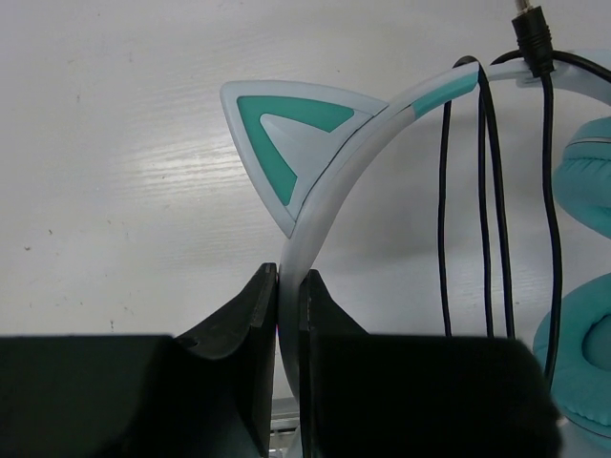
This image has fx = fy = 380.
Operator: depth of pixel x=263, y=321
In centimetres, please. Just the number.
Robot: 9.5
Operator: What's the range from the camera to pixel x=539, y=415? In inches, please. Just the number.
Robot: 1.2
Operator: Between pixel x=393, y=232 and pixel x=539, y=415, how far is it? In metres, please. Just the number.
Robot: 0.266
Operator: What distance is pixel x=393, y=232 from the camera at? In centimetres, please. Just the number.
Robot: 29.1
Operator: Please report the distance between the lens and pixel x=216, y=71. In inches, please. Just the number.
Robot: 10.8
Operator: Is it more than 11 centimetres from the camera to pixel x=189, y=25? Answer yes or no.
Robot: yes
